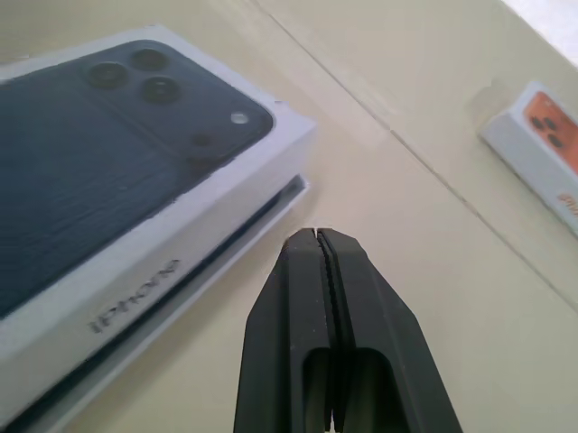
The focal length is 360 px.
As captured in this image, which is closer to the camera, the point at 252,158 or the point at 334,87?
the point at 252,158

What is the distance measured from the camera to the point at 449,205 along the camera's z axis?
9.39 inches

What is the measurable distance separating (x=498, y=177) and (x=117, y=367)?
288 mm

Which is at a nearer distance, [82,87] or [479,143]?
[82,87]

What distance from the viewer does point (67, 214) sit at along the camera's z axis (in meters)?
0.102

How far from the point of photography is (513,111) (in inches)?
10.88

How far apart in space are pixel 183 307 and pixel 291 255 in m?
0.068

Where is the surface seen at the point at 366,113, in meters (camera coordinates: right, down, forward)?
(0.059, -0.074, 0.256)

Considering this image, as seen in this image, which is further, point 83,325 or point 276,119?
point 276,119

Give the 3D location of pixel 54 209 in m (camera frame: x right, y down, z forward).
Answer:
(-0.066, -0.002, 0.102)

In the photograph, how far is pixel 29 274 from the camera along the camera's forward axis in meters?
0.091

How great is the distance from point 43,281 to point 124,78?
88 mm

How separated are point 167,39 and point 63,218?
10.4 centimetres

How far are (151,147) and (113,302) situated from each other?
2.14 inches

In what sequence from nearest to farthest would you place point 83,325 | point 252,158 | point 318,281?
point 318,281
point 83,325
point 252,158

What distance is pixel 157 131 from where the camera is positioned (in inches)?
5.16

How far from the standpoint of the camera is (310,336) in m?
0.059

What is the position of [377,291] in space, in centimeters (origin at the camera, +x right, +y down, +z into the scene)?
(1.8, 1.5, 6.8)

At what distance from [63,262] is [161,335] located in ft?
0.154

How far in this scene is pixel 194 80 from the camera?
0.154 meters

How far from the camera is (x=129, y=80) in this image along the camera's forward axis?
0.466ft

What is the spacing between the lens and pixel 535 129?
0.276m

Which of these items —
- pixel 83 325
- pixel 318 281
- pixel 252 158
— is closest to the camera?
pixel 318 281
